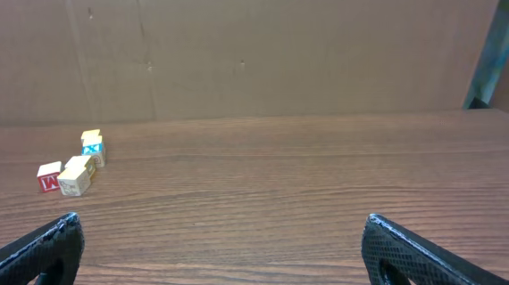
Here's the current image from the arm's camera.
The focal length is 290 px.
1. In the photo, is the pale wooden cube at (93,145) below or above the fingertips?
above
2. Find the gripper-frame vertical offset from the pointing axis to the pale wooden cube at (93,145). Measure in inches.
down by 6.5 inches
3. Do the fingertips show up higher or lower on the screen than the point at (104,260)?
higher
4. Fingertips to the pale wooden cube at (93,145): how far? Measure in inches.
17.5 inches
